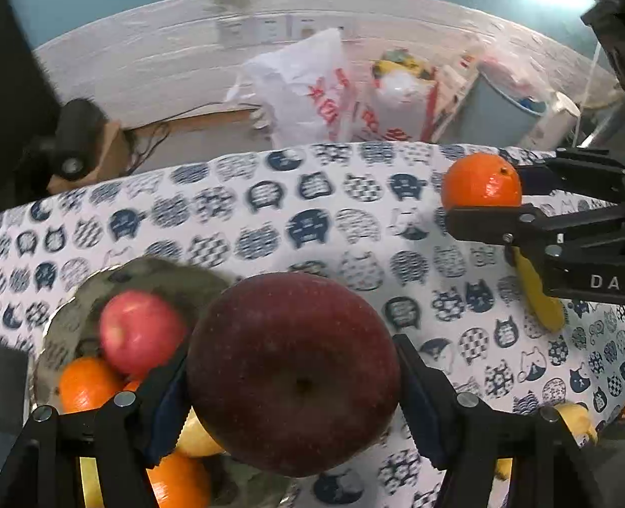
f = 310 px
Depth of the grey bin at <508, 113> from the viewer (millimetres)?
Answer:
645 millimetres
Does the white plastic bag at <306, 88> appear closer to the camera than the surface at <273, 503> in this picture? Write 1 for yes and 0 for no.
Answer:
0
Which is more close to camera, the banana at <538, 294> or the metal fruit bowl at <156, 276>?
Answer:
The metal fruit bowl
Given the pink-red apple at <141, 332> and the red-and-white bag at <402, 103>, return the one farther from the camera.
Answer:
The red-and-white bag
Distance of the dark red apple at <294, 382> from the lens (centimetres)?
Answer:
7.6 centimetres
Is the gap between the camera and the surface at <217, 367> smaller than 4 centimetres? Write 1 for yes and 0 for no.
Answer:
0
